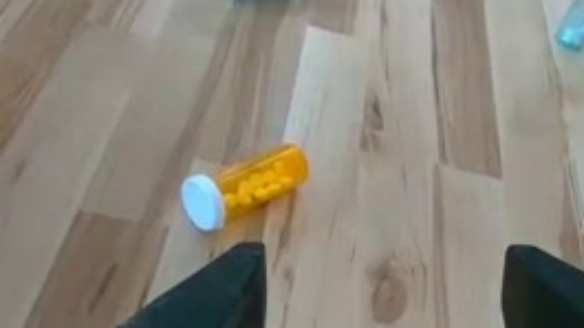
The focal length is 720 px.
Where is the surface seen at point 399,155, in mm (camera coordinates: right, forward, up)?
(64, 417, 5)

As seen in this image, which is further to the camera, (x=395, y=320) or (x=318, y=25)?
(x=318, y=25)

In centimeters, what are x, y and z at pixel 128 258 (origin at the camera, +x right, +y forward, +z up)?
(-7.4, 33.1, -4.3)

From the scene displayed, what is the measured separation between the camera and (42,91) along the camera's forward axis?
0.392 meters

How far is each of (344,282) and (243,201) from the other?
0.208 feet

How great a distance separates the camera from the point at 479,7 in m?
0.551

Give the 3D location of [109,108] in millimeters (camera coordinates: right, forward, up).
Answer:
(-99, 394, 30)

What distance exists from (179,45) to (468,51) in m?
0.206

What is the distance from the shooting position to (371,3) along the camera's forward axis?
20.56 inches

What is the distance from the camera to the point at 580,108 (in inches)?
19.25

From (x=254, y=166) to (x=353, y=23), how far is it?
0.182 metres

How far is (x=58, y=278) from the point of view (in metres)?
0.317

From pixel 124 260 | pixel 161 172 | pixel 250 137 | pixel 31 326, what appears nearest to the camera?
pixel 31 326

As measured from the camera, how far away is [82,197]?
0.349m

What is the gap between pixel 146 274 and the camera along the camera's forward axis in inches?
12.90

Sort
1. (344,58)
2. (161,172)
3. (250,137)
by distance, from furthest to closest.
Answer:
(344,58), (250,137), (161,172)

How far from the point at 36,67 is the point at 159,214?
0.122 meters

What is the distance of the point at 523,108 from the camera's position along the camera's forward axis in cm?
47.5

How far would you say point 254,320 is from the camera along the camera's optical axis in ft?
0.306

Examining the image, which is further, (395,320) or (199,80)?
(199,80)

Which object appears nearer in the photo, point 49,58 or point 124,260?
point 124,260

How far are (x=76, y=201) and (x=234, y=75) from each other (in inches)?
5.14

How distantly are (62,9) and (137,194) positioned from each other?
0.502 feet
